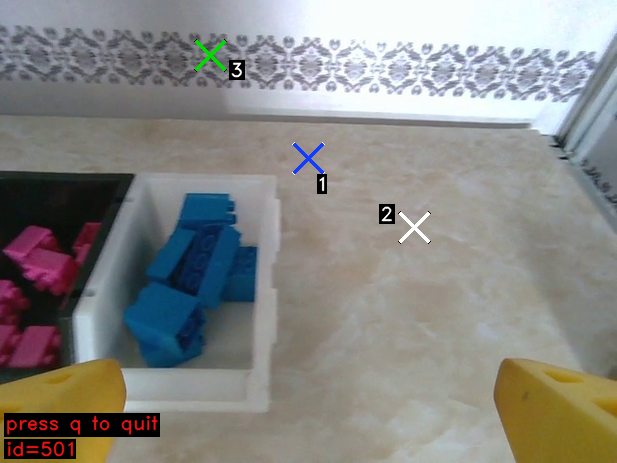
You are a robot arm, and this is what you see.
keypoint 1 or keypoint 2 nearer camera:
keypoint 2
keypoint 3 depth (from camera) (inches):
19
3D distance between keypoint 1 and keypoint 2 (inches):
6
